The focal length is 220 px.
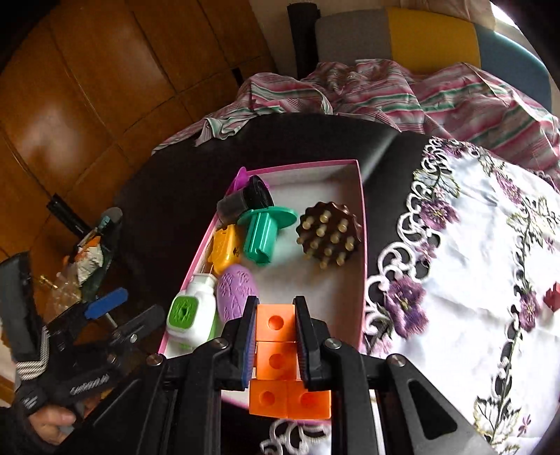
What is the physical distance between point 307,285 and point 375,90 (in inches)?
23.92

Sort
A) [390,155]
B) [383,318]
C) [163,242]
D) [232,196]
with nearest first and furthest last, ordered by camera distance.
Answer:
[383,318] < [232,196] < [390,155] < [163,242]

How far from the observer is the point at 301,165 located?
29.6 centimetres

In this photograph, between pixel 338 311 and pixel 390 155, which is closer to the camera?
pixel 338 311

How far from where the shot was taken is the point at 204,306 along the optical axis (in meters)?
0.19

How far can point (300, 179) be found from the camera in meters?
0.31

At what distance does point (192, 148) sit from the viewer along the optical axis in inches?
23.54

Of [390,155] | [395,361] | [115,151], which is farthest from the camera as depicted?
[115,151]

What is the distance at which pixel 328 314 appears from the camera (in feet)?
0.62

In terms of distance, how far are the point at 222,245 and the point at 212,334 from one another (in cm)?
10.5

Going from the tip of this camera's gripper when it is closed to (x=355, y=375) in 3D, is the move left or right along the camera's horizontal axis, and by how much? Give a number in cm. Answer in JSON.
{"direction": "right", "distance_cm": 2.6}

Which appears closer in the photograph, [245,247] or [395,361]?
[395,361]

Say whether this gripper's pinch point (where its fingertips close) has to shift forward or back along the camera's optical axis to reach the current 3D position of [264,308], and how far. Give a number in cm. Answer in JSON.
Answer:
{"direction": "back", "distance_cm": 2.2}

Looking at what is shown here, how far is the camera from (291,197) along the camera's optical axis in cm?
29.9

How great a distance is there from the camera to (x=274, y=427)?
0.466 feet

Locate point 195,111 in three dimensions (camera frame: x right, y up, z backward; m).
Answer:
(-0.415, 0.696, -0.916)

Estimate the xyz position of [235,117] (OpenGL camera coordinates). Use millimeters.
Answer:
(-122, 392, -570)

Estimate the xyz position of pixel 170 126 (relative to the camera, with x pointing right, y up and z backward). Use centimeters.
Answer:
(-51.8, 58.3, -85.7)

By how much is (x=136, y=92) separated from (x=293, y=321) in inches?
43.62

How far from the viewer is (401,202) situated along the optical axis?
0.786 ft

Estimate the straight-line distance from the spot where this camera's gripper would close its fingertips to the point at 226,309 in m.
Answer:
0.09

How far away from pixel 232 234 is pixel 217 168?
0.820 feet

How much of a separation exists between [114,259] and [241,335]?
0.48 metres

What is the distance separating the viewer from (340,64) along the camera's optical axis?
2.163 feet

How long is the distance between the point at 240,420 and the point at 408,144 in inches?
18.59

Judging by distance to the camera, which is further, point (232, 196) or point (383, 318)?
point (232, 196)

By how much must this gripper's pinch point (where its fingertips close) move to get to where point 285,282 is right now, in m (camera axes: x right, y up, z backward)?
(0.010, -0.003, -0.096)
